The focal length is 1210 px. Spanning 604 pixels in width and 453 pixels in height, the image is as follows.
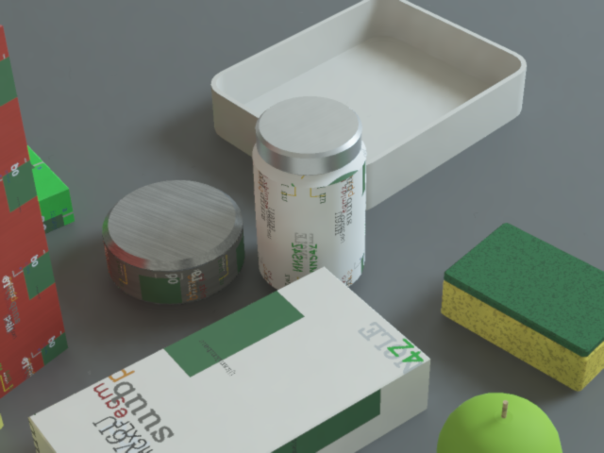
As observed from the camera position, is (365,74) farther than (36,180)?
Yes

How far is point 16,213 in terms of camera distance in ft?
2.028

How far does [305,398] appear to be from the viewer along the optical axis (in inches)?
24.03

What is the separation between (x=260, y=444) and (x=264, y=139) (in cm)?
17.3

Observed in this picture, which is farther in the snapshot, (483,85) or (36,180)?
(483,85)

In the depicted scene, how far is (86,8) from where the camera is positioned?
39.35 inches

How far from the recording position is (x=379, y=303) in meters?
0.721

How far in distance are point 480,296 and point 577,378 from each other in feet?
0.226

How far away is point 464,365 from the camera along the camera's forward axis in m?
0.680

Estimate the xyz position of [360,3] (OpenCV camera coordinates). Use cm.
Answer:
(4.5, -17.0, 92.3)

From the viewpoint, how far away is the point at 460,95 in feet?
2.901

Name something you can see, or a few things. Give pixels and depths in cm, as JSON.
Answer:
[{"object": "sponge", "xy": [531, 303], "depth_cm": 67.0}, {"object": "jar", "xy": [310, 191], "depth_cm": 66.6}]

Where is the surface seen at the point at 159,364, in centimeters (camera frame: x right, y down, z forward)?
(-7.4, 7.2, 63.1)

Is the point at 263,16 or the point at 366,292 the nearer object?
the point at 366,292

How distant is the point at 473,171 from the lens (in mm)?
819

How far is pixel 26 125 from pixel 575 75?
40.7 centimetres

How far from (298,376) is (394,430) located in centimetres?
6.4

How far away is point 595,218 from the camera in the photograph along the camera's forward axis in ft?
2.552
